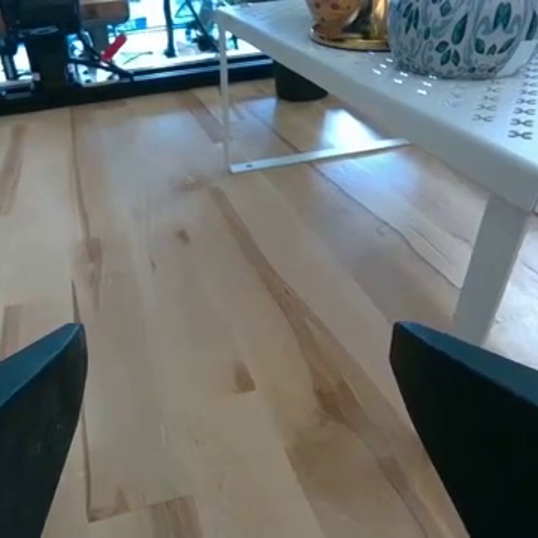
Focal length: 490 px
Suppose you drive the end effector forward by 62 mm. Would you still come up short of the patterned vase at (458,38)?
Yes.
The patterned vase at (458,38): how far above or below the gripper axis, as the wrist camera sees it in mm?
73 mm up.
The patterned vase at (458,38), left or right of the fingertips, and how much in mm?
83 mm to the right.
